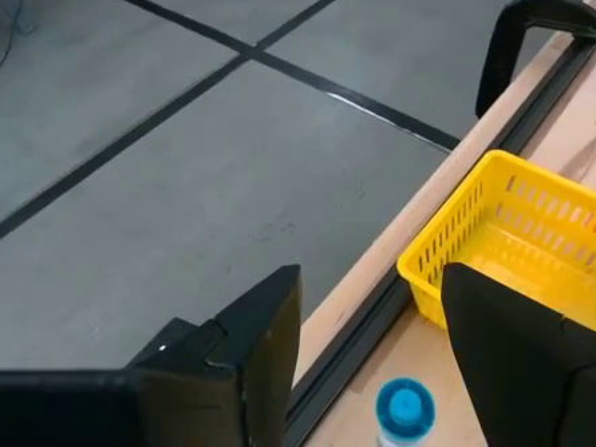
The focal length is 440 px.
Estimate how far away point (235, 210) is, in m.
1.438
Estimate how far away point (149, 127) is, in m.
1.727
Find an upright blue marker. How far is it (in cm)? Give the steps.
Pixel: (405, 407)
Edge pixels: (375, 412), (435, 412)
Size in pixels = 435 − 375 = 60 px
True size ≈ 1.9 cm
Distance from the camera = focal length × true size ÷ size in pixels = 440 × 1.9 ÷ 60 = 13.9 cm
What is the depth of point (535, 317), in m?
0.075
